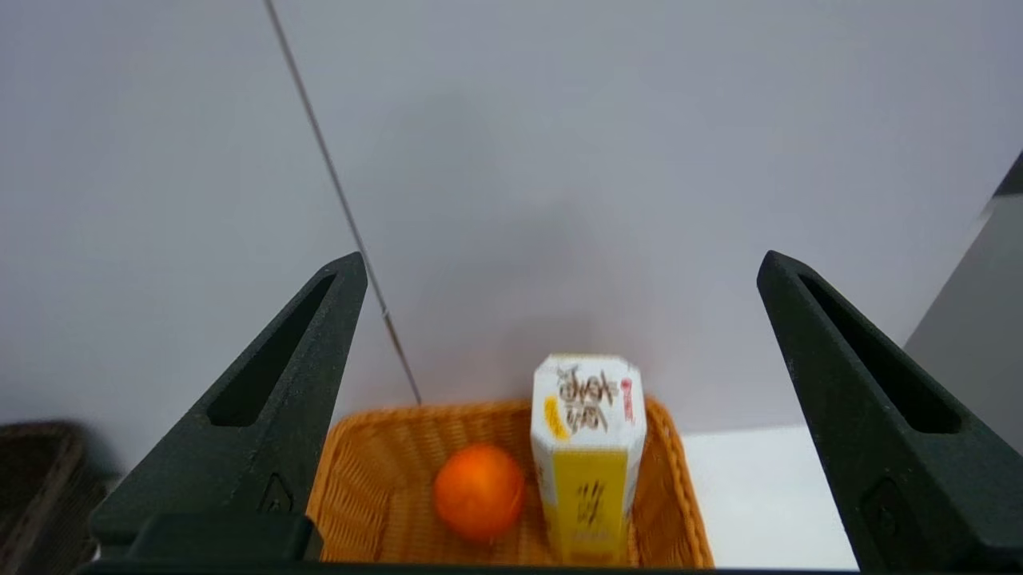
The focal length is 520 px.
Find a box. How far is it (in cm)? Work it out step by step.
Pixel: (587, 426)
Edge pixels: (534, 459), (639, 459)
Apparent span = 639 − 534 = 105 px
Physical span ≈ 5.9 cm
Depth = focal length × physical span / apparent span = 520 × 5.9 / 105 = 29.2 cm
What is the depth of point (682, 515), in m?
0.37
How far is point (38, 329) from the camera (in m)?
0.39
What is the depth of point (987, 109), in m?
0.31
